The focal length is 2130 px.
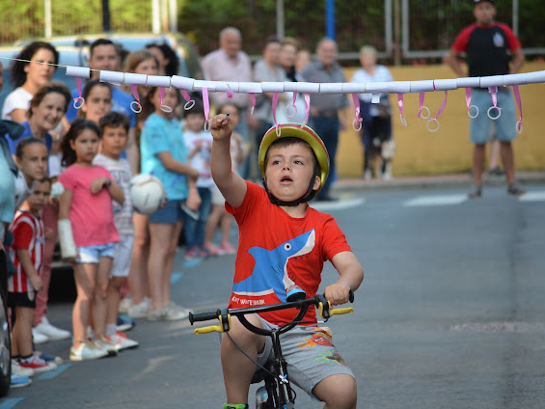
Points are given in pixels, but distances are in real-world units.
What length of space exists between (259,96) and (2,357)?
19.0 m

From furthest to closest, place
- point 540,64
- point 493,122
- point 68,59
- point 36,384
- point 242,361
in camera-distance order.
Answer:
point 540,64 > point 493,122 > point 68,59 > point 36,384 > point 242,361

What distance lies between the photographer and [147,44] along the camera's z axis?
2290 centimetres

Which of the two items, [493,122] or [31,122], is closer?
[31,122]

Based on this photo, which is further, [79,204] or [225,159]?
[79,204]

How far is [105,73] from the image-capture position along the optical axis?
9.35 meters

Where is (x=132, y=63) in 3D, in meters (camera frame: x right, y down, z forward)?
(-1.17, -1.19, 17.88)

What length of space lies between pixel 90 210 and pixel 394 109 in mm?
28966

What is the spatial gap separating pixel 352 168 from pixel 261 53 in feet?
11.7

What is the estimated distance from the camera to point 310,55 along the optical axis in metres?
45.1

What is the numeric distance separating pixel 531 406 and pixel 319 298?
435 cm

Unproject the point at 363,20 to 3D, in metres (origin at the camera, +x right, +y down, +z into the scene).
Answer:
(1.92, -3.90, 45.23)

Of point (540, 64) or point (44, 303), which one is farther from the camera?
point (540, 64)

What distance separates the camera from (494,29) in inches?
1066

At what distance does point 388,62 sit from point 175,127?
28.0 metres

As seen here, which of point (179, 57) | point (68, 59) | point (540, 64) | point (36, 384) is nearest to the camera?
point (36, 384)

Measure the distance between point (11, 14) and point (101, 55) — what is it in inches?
1096

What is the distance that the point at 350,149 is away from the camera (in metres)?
43.8

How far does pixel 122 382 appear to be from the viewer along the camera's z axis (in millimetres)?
13713

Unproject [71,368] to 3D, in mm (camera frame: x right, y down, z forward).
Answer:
(-1370, 1123, 14554)

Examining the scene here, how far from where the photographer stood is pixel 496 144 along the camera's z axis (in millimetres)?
36495

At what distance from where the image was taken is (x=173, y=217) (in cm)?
1760

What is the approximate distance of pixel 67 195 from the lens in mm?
14913
